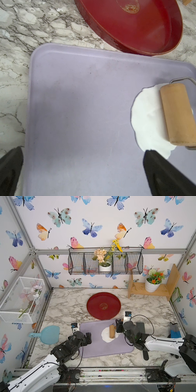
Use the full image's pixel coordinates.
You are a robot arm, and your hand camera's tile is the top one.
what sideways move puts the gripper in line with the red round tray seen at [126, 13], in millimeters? right: 103 mm
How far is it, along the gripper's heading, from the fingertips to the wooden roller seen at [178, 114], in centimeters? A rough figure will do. 11 cm
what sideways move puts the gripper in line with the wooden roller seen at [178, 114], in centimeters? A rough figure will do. right: 16 cm
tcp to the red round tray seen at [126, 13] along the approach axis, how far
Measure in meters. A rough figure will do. 0.28 m
